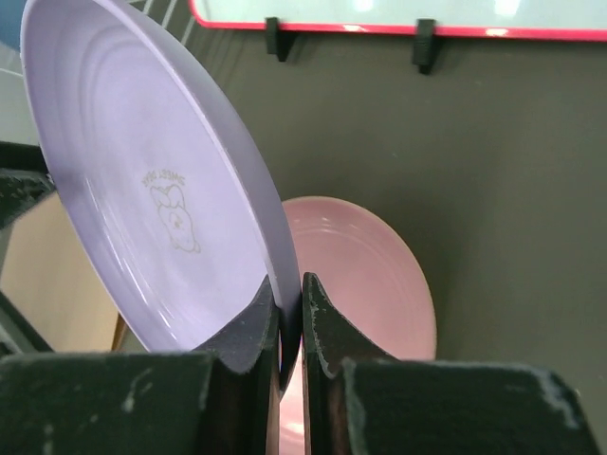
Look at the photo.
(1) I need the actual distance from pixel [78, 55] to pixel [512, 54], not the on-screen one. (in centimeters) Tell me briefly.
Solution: The distance separating pixel [78, 55] and pixel [512, 54] is roughly 27.9 cm.
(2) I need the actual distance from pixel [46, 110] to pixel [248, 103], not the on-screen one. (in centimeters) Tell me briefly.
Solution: The distance separating pixel [46, 110] and pixel [248, 103] is roughly 22.0 cm.
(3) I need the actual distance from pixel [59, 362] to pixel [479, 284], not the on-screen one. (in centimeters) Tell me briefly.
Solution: The distance separating pixel [59, 362] and pixel [479, 284] is roughly 26.1 cm.
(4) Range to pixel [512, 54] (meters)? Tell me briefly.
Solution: From where the picture was taken, pixel [512, 54] is about 0.269 m away.
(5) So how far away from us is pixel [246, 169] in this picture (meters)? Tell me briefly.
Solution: Pixel [246, 169] is at a depth of 0.100 m.
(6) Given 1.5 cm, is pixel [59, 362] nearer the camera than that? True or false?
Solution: false
